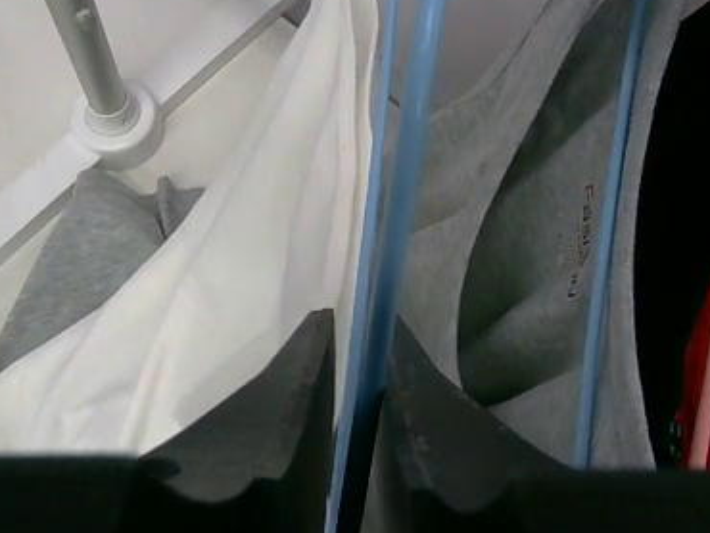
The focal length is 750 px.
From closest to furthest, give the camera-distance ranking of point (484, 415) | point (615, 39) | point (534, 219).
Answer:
point (484, 415), point (615, 39), point (534, 219)

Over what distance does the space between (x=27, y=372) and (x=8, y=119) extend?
19.4cm

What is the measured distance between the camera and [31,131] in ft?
1.683

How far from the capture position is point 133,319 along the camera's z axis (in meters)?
0.420

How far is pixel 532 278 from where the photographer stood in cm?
25.0

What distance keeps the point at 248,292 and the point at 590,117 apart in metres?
0.203

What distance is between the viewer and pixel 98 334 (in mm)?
422

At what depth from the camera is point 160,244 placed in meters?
0.459

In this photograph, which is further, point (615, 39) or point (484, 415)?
point (615, 39)

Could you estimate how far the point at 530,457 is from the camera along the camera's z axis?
0.082m

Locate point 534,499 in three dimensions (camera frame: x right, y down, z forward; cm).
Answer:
(0.8, 1.0, 3.4)

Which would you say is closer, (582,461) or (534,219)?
(582,461)

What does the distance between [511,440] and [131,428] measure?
1.126 ft

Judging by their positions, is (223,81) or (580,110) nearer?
(580,110)

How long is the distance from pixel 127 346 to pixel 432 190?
202 mm

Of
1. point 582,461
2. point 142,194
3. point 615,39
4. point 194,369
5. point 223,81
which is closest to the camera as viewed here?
point 582,461

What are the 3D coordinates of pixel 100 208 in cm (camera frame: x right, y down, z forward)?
(-15.8, -3.7, 46.5)

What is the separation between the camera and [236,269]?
14.84 inches

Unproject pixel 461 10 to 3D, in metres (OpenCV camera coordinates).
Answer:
(0.067, -0.162, 0.467)

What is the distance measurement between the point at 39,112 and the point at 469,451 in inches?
20.15

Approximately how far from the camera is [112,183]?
0.478m

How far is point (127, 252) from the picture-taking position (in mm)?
456

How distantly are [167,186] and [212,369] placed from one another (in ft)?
0.492
